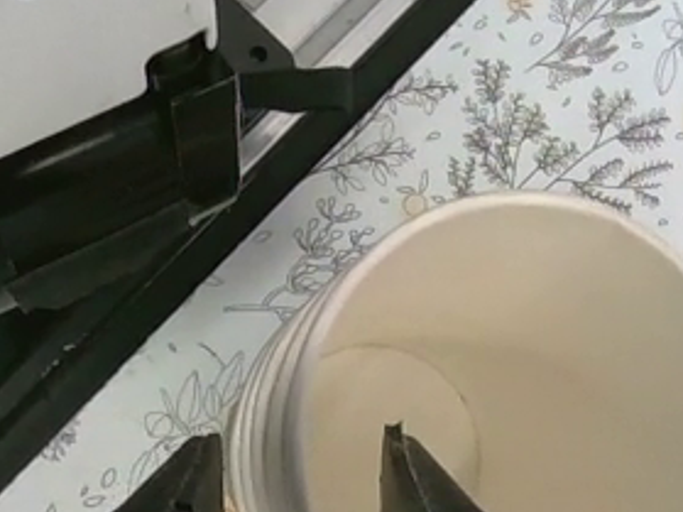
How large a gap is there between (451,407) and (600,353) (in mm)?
71

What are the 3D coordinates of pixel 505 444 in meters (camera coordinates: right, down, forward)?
(0.042, 0.048, 0.244)

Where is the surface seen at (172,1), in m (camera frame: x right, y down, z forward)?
(-0.030, -0.045, 0.174)

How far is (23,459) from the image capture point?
0.999ft

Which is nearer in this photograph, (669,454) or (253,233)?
(669,454)

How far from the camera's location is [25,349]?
1.027 ft

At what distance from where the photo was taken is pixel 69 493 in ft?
0.999

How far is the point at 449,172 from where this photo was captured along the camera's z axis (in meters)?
0.364

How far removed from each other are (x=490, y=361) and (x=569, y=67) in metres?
0.188

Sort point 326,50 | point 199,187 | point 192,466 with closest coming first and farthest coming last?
1. point 192,466
2. point 199,187
3. point 326,50

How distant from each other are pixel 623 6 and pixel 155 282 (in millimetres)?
220

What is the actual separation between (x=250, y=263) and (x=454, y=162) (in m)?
0.087

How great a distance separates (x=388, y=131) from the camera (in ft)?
1.183

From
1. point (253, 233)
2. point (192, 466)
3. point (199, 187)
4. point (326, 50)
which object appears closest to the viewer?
point (192, 466)

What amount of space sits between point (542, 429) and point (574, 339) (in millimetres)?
35

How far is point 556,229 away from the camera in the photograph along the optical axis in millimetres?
172

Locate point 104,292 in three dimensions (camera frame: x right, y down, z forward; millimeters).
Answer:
(-81, 13, 325)

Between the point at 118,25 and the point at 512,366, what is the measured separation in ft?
0.392

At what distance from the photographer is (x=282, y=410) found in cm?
15.9

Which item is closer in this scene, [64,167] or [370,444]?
[64,167]

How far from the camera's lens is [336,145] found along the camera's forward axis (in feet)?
1.161

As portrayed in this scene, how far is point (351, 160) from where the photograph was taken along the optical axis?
0.354 meters

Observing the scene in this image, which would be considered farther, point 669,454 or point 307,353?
point 669,454
